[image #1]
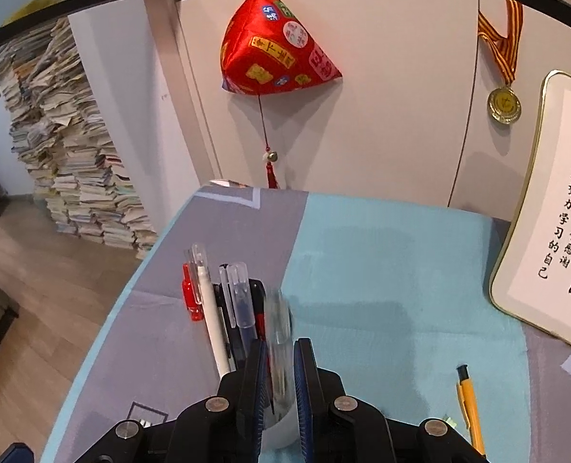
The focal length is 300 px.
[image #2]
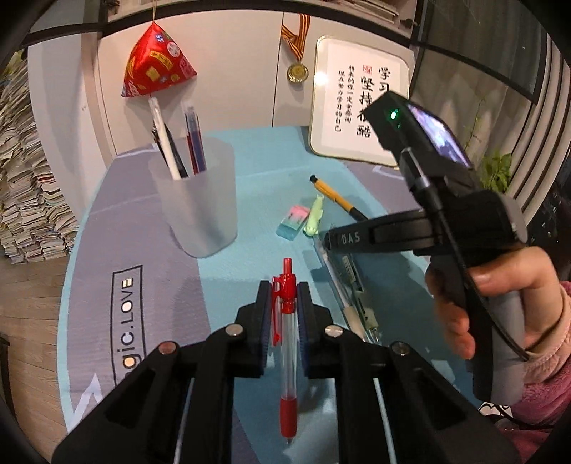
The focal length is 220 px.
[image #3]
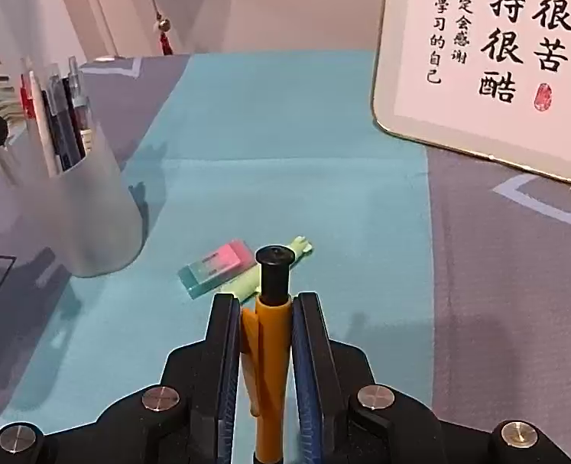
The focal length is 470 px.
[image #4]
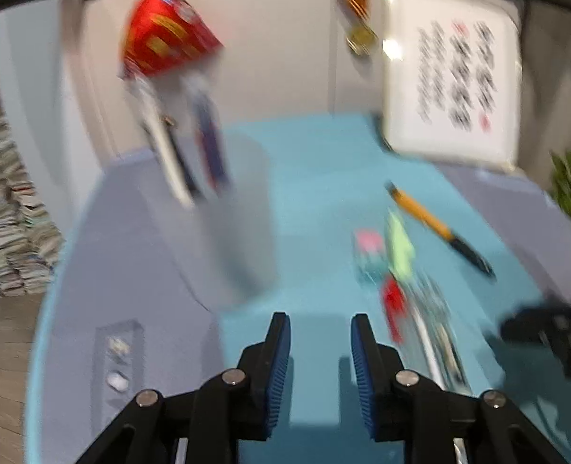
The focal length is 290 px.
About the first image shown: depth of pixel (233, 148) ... 63.6 cm.
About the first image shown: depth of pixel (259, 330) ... 14.3 cm.
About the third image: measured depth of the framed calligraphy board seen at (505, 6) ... 28.6 cm.
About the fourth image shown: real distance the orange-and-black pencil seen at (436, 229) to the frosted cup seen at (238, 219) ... 17.4 cm.
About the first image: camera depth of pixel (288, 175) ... 64.5 cm.
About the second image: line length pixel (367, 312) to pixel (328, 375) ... 12.4 cm.
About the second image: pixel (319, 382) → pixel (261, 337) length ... 10.5 cm.
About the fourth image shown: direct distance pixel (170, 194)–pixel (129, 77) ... 48.1 cm.
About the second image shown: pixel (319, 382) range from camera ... 14.0 cm.
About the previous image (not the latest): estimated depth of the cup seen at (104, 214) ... 28.8 cm.
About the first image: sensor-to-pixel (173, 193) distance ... 70.0 cm.
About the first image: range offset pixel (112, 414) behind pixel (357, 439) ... 13.6 cm.
